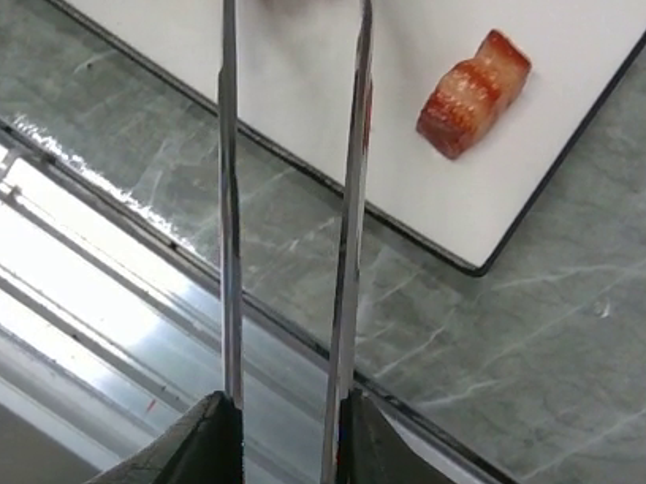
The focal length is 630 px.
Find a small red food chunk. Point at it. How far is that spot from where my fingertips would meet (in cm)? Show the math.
Where the fingertips would meet: pixel (285, 412), depth ≈ 14.9 cm
Small red food chunk: pixel (483, 84), depth ≈ 19.3 cm
Ahead = object depth - fingertip depth = 19.3 - 14.9 = 4.4 cm
Right of the fingertips ≈ 6.0 cm
Down from the fingertips ≈ -9.6 cm
Total distance = √(ahead² + right² + down²) = √(4.4² + 6.0² + (-9.6)²) = 12.1 cm
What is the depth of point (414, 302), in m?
0.241
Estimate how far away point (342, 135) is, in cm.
21.6
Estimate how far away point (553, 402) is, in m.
0.247
